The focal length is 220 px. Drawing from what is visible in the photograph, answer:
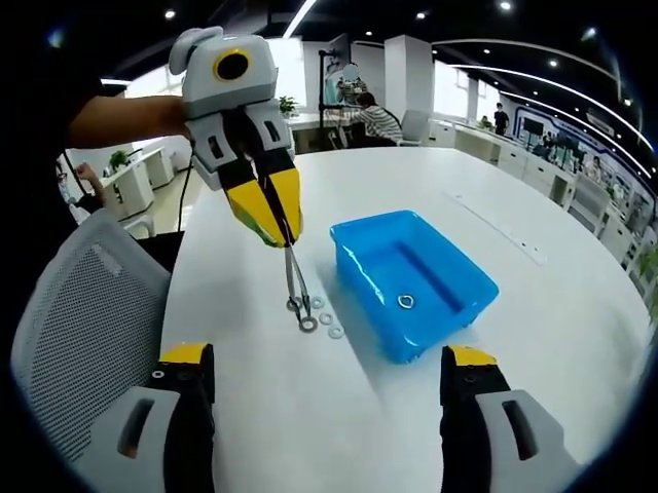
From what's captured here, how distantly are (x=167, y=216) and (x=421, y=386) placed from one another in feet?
9.231

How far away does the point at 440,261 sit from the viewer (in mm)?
239

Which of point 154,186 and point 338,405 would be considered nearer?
point 338,405

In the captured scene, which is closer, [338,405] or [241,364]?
[338,405]

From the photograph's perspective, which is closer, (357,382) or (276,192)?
(276,192)

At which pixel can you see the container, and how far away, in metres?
[452,297], 0.219 metres

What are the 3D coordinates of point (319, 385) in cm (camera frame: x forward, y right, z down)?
(16.0, -0.9, 11.5)

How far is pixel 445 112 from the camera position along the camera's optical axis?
373.5 centimetres

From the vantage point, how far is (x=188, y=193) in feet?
8.157

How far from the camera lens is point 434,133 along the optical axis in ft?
8.911

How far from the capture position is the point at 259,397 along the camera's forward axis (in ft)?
0.485

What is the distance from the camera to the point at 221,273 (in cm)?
26.9

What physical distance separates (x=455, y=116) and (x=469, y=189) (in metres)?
5.278

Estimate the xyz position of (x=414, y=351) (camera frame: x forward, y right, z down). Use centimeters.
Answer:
(14.3, 6.4, 7.6)

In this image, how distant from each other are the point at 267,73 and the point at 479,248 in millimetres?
367

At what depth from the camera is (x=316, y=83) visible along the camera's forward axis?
3.215 m

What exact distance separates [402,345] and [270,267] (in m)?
0.192

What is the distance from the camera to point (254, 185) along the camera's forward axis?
0.128 metres

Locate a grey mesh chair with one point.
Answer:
(82,319)
